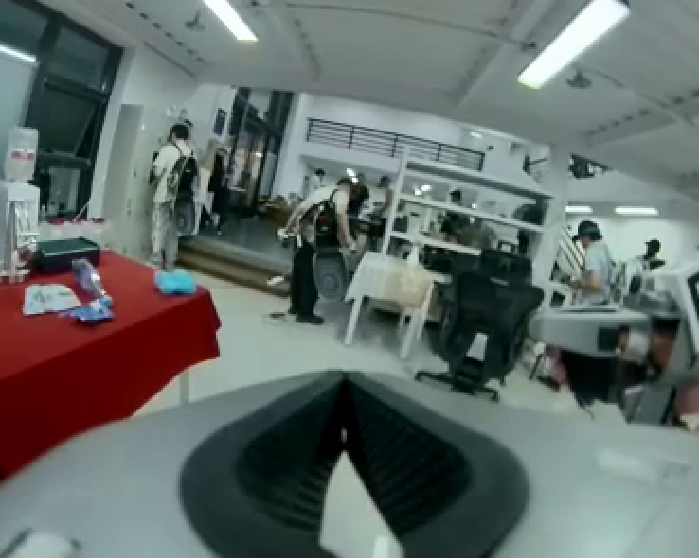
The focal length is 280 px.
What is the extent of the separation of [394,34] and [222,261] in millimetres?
3403

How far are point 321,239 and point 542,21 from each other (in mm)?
2607

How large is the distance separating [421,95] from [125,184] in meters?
3.834

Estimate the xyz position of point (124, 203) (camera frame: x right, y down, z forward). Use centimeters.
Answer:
(-253.6, -77.7, 259.0)

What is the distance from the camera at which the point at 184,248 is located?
365.1cm

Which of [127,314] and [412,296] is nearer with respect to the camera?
[127,314]

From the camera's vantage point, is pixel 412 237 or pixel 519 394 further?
pixel 412 237

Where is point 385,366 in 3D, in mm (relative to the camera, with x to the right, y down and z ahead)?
(297, 726, 2344)

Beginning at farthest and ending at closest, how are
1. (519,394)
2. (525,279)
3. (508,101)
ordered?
(508,101) → (519,394) → (525,279)

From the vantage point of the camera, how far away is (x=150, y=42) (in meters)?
2.251

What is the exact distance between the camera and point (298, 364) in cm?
209.1

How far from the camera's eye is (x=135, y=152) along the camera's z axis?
247.0cm

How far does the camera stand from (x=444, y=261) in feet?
10.752

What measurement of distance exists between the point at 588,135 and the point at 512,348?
368.5cm

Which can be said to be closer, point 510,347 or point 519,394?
point 510,347

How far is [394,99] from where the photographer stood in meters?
3.284

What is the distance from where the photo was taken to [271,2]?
5.404 feet

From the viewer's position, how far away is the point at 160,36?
91.55 inches

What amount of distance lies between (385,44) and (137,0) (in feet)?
9.041

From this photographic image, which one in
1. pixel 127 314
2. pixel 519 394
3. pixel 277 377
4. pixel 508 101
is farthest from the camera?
pixel 508 101

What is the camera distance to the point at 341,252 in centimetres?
255.9

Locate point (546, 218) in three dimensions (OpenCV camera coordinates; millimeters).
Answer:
(2600, -722, 3279)

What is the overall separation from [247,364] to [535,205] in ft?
11.830
